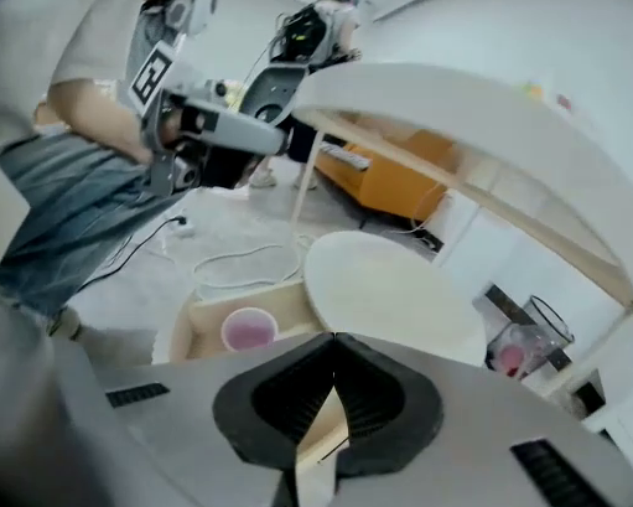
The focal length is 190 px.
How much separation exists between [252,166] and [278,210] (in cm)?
82.6

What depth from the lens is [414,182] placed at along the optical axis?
1008 millimetres

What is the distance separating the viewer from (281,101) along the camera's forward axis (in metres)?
0.216

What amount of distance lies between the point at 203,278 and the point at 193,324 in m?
0.267

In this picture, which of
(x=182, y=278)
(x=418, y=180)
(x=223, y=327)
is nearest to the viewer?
(x=223, y=327)

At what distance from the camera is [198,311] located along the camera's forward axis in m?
0.246

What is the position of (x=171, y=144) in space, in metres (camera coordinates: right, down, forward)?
(-0.146, -0.104, 0.146)

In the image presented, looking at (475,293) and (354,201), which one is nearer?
(475,293)

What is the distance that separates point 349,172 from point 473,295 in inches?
38.93

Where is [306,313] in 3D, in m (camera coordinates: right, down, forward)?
(-0.021, 0.121, 0.376)

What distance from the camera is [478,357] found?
248 millimetres

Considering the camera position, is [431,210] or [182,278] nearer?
[182,278]

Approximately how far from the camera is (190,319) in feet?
0.796

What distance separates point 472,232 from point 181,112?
1.085 metres

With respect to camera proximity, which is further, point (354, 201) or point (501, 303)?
point (354, 201)

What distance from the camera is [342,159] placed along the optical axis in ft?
3.826

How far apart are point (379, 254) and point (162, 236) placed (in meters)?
0.692

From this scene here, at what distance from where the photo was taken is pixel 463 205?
1.023 meters

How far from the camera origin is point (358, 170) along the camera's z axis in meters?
1.005

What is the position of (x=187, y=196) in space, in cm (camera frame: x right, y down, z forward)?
(-63.2, -26.7, 80.9)

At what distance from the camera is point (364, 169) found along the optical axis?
3.235 ft

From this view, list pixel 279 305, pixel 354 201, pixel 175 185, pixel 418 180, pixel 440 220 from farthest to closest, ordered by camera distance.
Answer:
1. pixel 354 201
2. pixel 440 220
3. pixel 418 180
4. pixel 279 305
5. pixel 175 185

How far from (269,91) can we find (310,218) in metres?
0.812
